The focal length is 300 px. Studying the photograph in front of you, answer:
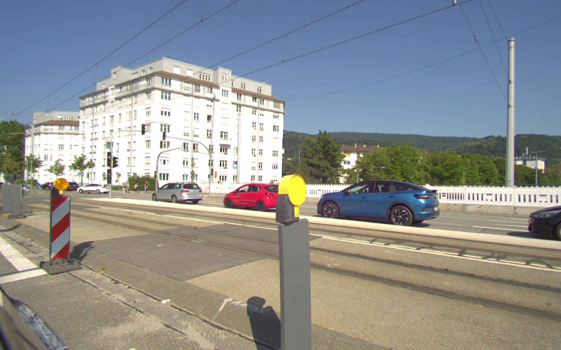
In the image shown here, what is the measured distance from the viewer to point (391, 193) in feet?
34.3

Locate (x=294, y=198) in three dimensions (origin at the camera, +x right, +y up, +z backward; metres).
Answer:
(1.13, -1.83, -24.35)

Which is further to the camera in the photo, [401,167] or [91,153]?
[91,153]

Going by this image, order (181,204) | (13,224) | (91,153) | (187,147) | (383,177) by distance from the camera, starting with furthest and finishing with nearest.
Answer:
1. (91,153)
2. (187,147)
3. (383,177)
4. (181,204)
5. (13,224)

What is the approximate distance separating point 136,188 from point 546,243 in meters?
48.7

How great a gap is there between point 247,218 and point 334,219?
3.15 metres

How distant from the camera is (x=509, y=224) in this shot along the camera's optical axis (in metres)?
11.6

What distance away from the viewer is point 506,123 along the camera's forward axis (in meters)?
17.7

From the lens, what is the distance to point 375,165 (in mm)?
58482

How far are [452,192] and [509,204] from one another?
2597 mm

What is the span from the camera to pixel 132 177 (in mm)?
53173

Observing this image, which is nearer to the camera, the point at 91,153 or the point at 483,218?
the point at 483,218

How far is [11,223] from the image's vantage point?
9.60 meters

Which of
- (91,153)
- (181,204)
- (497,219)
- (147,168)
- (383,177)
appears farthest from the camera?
(91,153)

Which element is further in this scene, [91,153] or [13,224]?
[91,153]

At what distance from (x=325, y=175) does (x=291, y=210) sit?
1252 inches

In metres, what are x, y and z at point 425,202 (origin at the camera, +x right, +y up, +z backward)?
(4.72, -0.89, -9.93)

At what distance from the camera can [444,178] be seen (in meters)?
71.1

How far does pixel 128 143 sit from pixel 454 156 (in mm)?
74941

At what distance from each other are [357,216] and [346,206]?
0.54 m

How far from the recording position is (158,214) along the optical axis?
1222cm

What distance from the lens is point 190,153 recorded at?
55.6 m

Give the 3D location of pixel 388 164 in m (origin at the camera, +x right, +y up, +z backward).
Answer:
(20.81, 1.97, -58.67)
